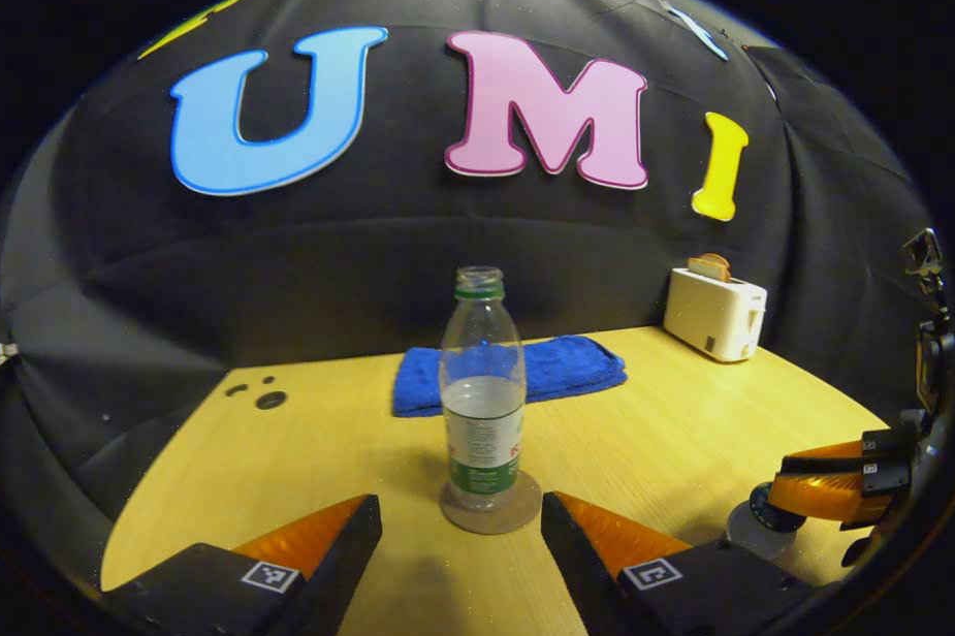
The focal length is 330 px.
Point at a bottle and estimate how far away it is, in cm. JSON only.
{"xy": [480, 367], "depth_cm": 20.8}
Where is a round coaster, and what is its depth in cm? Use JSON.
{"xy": [495, 521], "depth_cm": 25.8}
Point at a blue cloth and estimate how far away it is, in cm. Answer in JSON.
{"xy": [572, 367], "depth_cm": 47.1}
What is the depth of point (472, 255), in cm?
49.0
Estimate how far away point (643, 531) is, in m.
0.099
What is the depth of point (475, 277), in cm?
20.0
